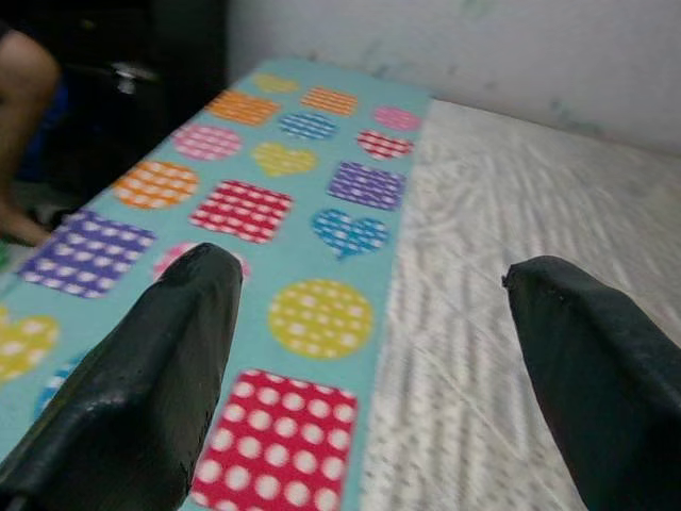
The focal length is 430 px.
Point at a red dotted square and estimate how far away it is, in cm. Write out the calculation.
Pixel: (242, 210)
Edge pixels: (206, 199), (281, 222)
Span in the image = √((281 − 206)² + (222 − 199)²) = 78 px
Real span ≈ 13.1 cm
Depth = focal length × real span / span in the image = 430 × 13.1 / 78 = 72.2 cm
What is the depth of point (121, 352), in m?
0.061
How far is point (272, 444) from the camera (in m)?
0.419
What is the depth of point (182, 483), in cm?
7.2
